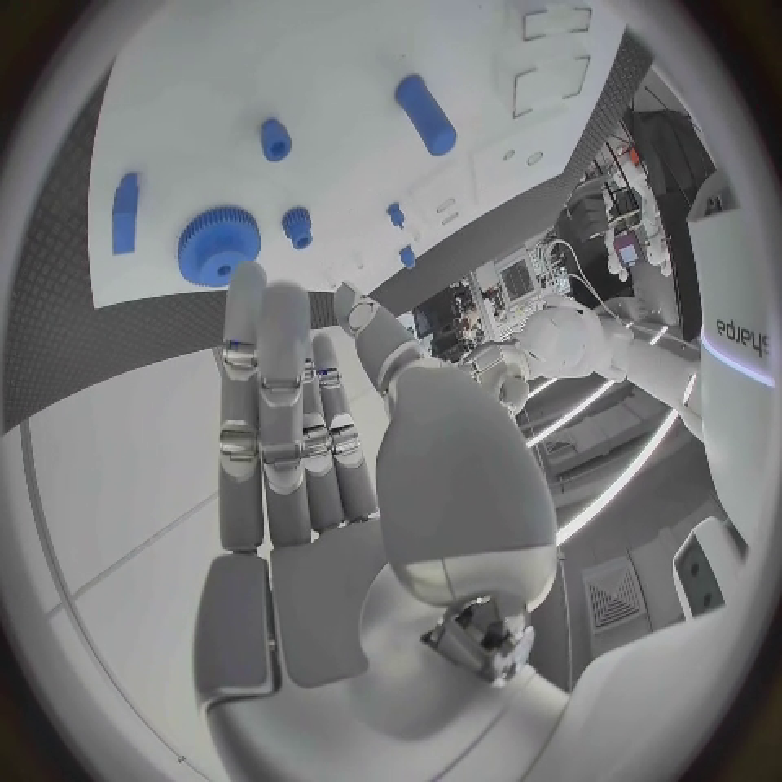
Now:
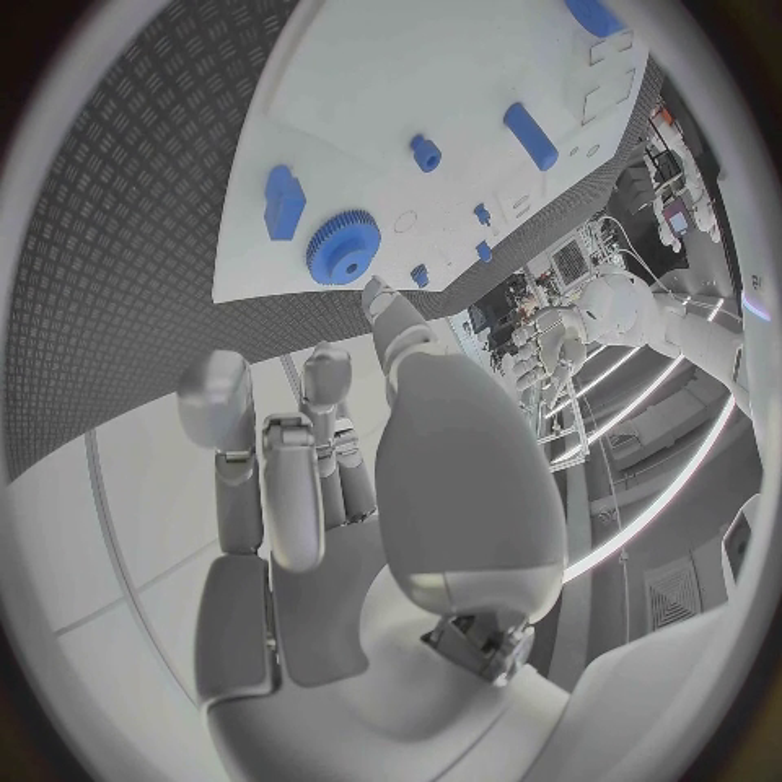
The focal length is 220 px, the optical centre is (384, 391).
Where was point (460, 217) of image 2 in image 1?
[369, 217]
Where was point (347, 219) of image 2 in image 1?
[212, 219]
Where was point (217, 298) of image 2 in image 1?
[97, 303]
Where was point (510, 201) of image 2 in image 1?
[432, 204]
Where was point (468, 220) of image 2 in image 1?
[381, 221]
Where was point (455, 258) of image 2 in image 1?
[369, 261]
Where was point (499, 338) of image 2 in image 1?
[441, 345]
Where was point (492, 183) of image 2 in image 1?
[405, 179]
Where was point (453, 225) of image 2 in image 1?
[362, 225]
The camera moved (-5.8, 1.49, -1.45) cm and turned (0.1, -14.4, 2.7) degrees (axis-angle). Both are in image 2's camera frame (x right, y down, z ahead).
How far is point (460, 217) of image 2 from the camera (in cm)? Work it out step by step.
Same point in image 1: (369, 217)
Lens distortion: too large to triangulate
Depth by eye ≈ 20.8 cm
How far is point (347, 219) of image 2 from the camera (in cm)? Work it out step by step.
Same point in image 1: (212, 219)
Lens distortion: too large to triangulate
Depth by eye ≈ 13.4 cm
